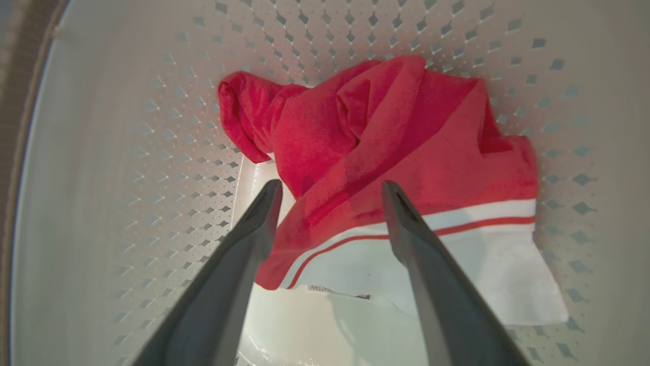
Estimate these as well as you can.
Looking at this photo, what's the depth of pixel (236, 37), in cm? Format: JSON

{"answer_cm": 13.5}

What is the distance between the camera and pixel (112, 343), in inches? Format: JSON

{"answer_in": 4.5}

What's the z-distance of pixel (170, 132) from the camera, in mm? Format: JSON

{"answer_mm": 133}

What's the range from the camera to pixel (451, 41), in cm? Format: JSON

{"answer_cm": 13.2}

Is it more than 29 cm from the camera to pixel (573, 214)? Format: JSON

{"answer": false}

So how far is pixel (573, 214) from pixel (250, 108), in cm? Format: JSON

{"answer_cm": 18.8}

